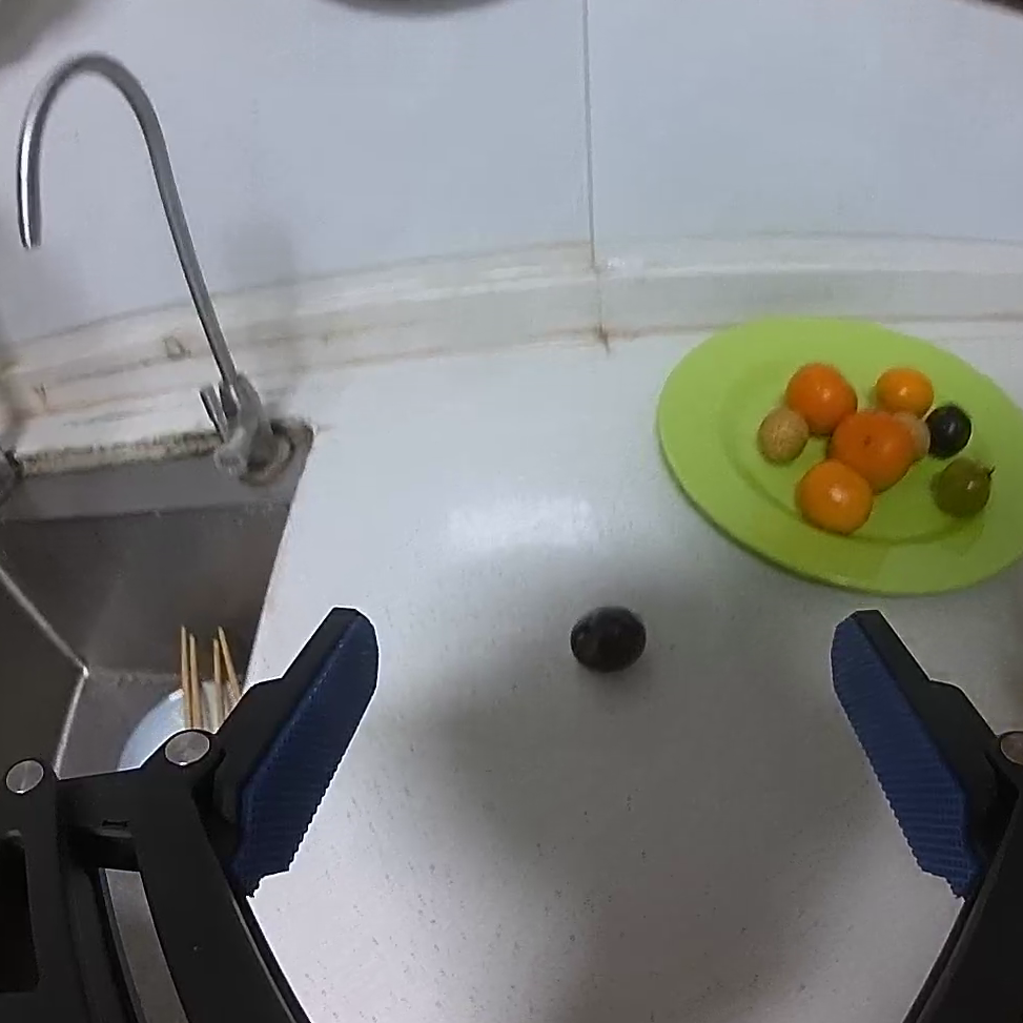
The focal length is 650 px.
Operator: Would you be wrong to say the orange fruit at (836,499) is in neither the centre nor the right of the picture?
Robot: Yes
Operator: Which way, left or right, should the orange fruit at (836,499) be pushed, as seen from the camera, to bring it to the middle of the picture?
Robot: Left
Operator: Where should a robot be, left or right of the green plate at (714,400), to pull it away from the side edge of the picture it's nearest?
Robot: Left
